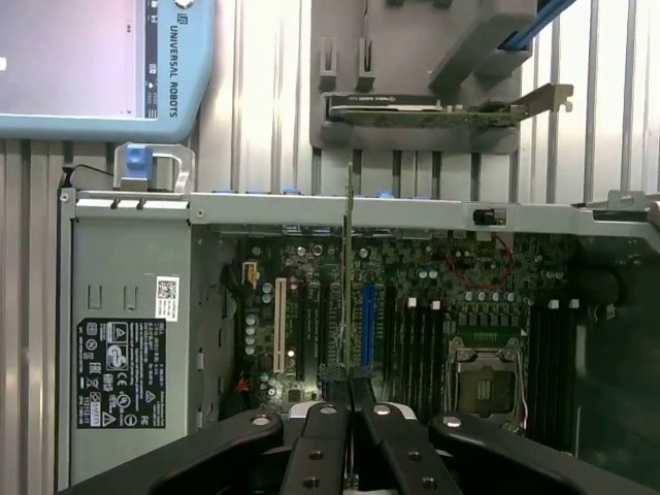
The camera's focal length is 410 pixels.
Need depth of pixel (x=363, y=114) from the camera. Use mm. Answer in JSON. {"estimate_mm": 329}
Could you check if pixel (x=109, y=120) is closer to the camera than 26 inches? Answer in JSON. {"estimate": true}
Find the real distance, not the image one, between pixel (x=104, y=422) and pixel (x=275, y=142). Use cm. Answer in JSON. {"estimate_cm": 27.3}
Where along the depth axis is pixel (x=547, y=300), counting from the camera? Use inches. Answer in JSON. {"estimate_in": 15.4}
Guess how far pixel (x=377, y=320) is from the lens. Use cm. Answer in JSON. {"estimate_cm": 38.6}
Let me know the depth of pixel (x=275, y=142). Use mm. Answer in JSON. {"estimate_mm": 395}
